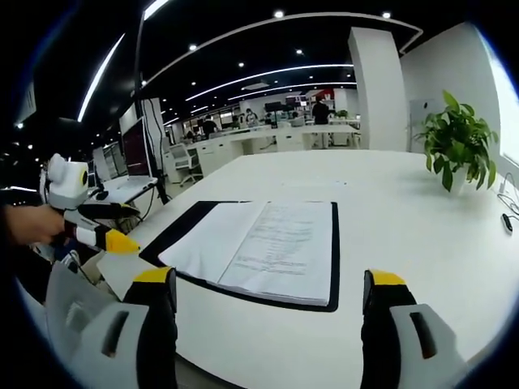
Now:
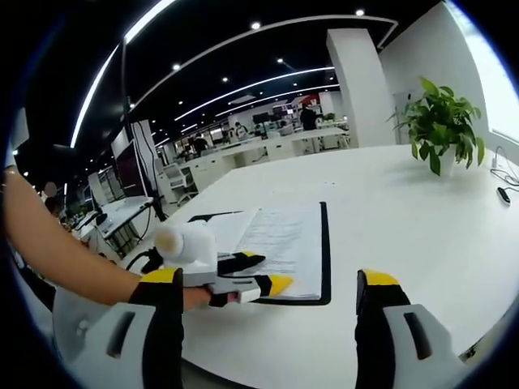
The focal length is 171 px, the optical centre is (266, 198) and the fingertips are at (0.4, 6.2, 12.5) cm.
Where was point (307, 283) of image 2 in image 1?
[315, 286]
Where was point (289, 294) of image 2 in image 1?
[297, 298]
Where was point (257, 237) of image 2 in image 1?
[265, 232]
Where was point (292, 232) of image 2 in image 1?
[302, 231]
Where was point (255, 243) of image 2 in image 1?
[263, 237]
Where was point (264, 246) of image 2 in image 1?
[272, 242]
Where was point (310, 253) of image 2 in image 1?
[320, 255]
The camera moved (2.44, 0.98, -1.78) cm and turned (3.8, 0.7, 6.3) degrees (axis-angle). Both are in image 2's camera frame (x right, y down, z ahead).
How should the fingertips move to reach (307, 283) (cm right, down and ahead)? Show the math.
Same point in image 1: (315, 286)
Lens distortion: too large to triangulate
Depth: about 23.4 cm
Right of the camera: about 6.2 cm
Down from the camera: about 13.0 cm
From the fingertips = (right, down, depth) - fingertips = (6.2, 13.0, 23.4) - (0.4, 6.2, 12.5) = (5.8, 6.8, 10.9) cm
Between the fingers? no
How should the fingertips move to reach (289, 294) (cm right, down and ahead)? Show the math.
Same point in image 1: (297, 298)
Lens distortion: too large to triangulate
Depth: about 22.6 cm
Right of the camera: about 3.5 cm
Down from the camera: about 14.3 cm
From the fingertips = (right, down, depth) - fingertips = (3.5, 14.3, 22.6) - (0.4, 6.2, 12.5) = (3.1, 8.1, 10.1) cm
Between the fingers? no
